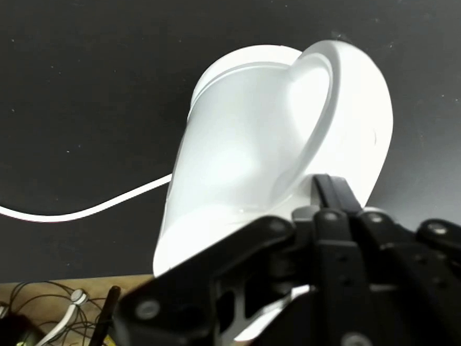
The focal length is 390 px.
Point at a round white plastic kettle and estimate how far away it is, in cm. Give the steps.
Pixel: (291, 115)
Opposite edges: (174, 170), (389, 97)
Span in the image = √((389 − 174)² + (170 − 97)²) = 227 px
True span ≈ 13.1 cm
Distance from the camera = focal length × true span / span in the image = 390 × 13.1 / 227 = 22.5 cm
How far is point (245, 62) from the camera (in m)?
0.312
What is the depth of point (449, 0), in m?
0.293
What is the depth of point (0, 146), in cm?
38.9
